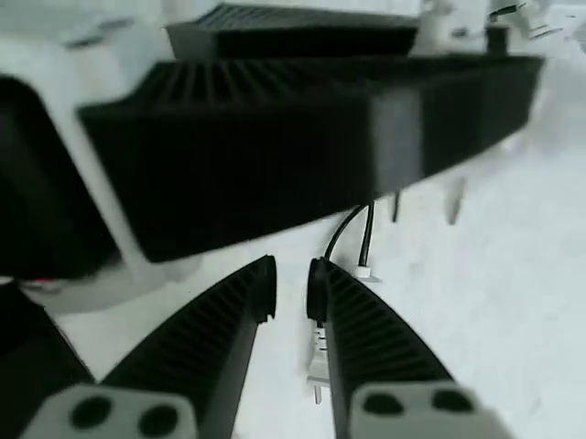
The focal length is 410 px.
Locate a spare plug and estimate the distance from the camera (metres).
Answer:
[317, 366], 0.269 metres

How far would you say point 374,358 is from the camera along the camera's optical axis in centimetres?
9.1

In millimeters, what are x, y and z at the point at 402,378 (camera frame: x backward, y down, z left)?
(-84, 32, -20)

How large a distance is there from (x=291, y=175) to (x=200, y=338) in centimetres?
5.3

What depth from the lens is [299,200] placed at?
6.5 cm

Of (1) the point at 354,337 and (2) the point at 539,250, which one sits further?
(2) the point at 539,250

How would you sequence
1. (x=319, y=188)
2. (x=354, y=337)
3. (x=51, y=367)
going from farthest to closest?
1. (x=51, y=367)
2. (x=354, y=337)
3. (x=319, y=188)

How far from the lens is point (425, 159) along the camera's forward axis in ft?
0.223

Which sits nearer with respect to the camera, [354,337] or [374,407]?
[374,407]

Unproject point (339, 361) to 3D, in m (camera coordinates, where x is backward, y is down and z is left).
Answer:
(-0.090, 0.031, -0.008)

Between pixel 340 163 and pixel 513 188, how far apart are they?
277 millimetres

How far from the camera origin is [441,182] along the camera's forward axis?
290 millimetres

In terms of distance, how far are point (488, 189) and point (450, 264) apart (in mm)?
60

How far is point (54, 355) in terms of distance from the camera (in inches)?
9.92

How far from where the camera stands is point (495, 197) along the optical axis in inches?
11.68

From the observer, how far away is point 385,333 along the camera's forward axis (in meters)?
0.099

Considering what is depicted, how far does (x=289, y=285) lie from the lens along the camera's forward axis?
0.910 ft

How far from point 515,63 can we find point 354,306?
6.7cm
